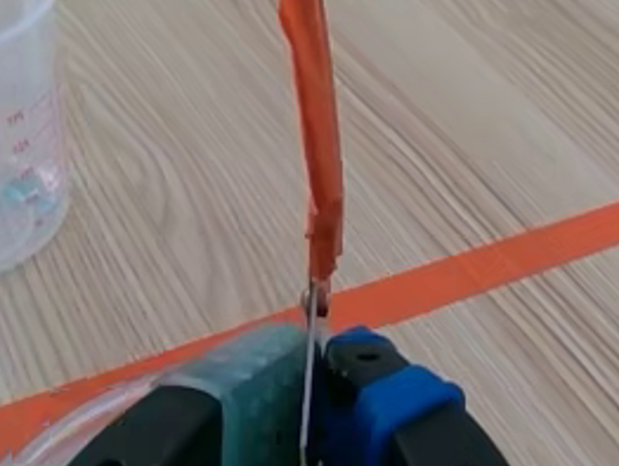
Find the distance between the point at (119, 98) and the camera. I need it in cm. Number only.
39.3

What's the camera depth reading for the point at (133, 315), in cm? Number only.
30.2

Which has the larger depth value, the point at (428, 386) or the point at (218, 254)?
point at (218, 254)

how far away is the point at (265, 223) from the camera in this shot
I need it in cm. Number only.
33.6

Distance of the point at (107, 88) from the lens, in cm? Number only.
39.9

